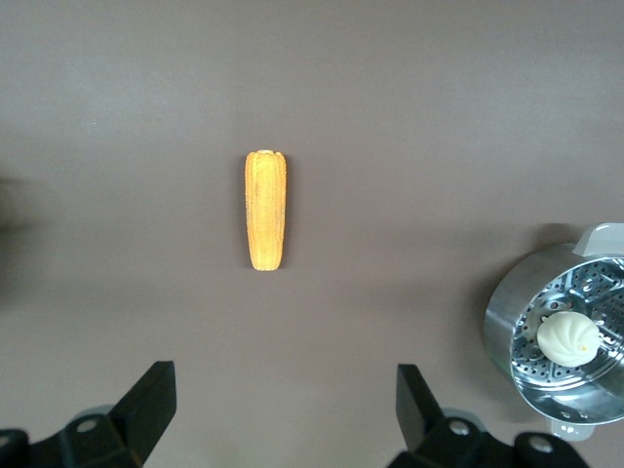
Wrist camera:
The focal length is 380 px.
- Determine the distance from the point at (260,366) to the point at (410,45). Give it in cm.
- 49.1 cm
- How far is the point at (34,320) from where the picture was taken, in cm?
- 54.1 cm
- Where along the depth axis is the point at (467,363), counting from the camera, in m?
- 0.574 m
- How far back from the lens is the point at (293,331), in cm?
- 55.6 cm
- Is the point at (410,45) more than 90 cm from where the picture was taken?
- No
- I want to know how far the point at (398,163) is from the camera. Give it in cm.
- 50.6 cm
